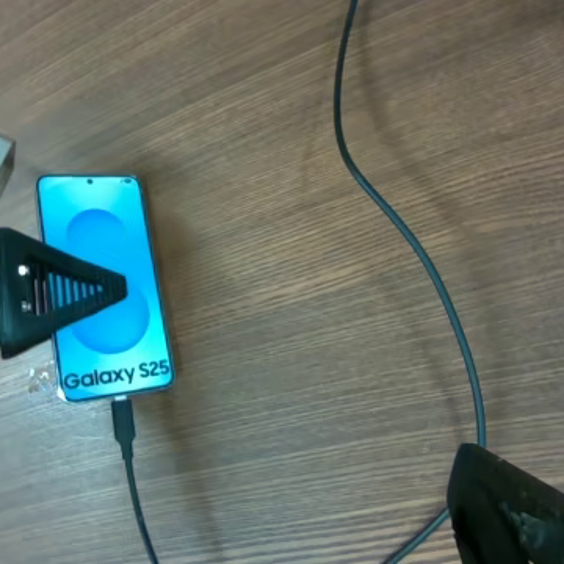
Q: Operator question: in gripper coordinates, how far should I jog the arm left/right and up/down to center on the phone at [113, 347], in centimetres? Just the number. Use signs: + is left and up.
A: (6.3, -9.2)
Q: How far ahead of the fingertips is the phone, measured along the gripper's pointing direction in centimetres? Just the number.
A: 18.9
